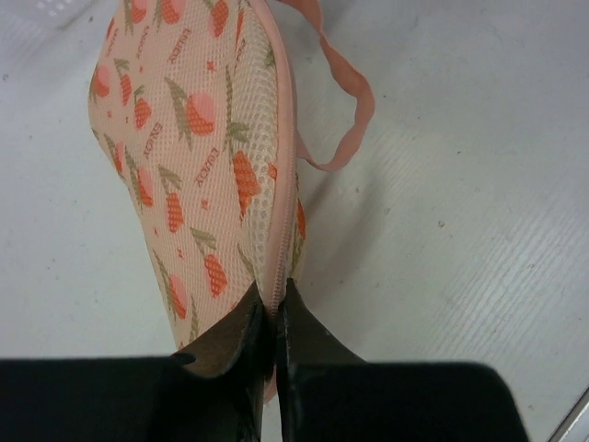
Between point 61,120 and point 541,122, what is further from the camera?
point 61,120

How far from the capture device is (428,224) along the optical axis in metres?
0.23

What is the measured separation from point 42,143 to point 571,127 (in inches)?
16.74

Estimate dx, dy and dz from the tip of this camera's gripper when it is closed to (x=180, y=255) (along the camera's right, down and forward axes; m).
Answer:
(-0.057, -0.007, 0.046)

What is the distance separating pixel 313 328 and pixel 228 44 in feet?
0.47

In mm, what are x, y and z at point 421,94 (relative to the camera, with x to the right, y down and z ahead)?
(85, -91, 250)

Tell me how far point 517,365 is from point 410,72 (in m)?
0.20

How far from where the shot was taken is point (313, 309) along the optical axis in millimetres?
240

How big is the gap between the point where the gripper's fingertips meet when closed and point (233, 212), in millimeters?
42

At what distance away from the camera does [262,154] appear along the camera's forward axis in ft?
0.43

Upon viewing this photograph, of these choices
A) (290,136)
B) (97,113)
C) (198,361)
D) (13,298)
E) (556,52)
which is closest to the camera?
(198,361)

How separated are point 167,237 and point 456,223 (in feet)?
0.58

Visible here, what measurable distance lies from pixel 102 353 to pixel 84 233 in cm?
10.0

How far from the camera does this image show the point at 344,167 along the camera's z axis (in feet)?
0.83

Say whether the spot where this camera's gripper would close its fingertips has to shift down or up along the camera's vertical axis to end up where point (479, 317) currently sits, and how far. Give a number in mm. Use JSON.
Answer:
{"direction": "down", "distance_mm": 32}

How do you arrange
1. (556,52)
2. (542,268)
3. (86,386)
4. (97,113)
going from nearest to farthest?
1. (86,386)
2. (542,268)
3. (556,52)
4. (97,113)

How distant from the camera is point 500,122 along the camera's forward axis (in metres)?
0.23

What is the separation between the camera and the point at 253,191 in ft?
0.43

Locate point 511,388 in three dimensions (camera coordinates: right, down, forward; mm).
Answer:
(121, 94, 203)

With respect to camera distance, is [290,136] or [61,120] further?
[61,120]

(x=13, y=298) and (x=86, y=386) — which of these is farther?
(x=13, y=298)

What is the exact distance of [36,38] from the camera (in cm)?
36.0

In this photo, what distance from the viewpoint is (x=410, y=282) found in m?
0.23

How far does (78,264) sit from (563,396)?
0.35 meters

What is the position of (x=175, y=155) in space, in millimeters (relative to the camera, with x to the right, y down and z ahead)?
(-69, -38, 197)

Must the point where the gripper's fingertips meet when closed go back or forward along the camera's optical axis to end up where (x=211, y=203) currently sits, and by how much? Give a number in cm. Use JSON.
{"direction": "forward", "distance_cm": 2.9}

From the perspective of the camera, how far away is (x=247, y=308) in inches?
4.21
